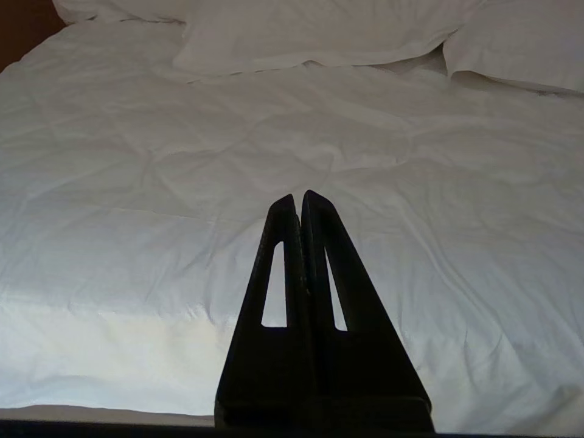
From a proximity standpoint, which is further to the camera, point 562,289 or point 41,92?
point 41,92

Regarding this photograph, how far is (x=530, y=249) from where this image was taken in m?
0.54

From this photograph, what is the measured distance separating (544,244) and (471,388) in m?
0.21

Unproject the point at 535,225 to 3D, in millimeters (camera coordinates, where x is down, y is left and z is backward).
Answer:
(9, -338, -575)

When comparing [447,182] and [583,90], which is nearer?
[447,182]

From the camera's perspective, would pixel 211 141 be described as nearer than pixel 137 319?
No

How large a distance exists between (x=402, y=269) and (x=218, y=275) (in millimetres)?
233

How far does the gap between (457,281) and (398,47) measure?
624mm

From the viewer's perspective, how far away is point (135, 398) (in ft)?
1.97

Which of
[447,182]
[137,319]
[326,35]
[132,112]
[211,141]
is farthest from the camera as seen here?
[326,35]

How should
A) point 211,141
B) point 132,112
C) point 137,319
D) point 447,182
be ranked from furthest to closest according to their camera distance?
point 132,112
point 211,141
point 447,182
point 137,319

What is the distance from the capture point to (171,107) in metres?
0.80

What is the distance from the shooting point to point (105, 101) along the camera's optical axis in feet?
2.66

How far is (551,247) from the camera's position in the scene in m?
0.54

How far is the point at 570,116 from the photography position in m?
0.79

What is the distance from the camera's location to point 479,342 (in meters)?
0.48

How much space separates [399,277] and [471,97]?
1.700 feet

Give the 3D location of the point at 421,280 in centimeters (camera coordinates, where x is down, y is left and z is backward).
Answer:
(7.6, -16.1, -50.4)

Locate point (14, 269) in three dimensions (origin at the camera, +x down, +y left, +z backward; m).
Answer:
(0.069, 0.375, -0.509)

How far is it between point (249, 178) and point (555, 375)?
47.4cm

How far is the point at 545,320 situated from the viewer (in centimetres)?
48.0

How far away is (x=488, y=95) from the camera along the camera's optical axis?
0.84 metres

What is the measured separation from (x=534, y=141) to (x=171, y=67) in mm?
771
